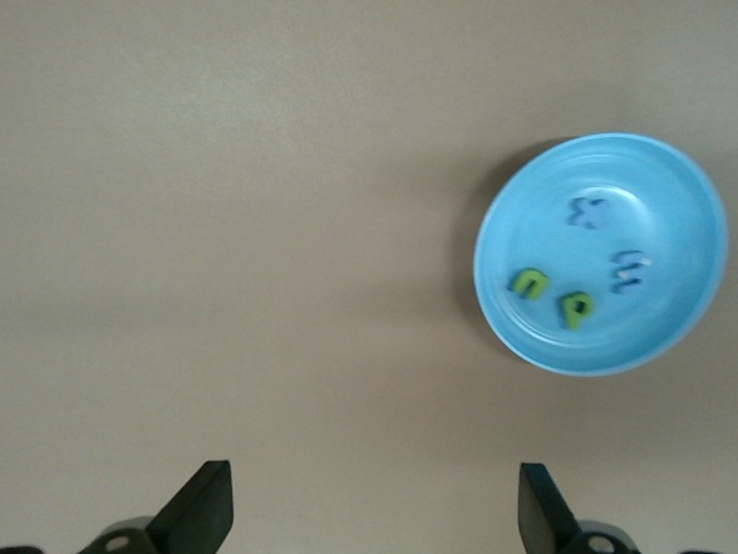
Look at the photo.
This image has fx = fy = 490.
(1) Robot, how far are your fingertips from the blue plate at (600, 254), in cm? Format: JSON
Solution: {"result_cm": 31.8}
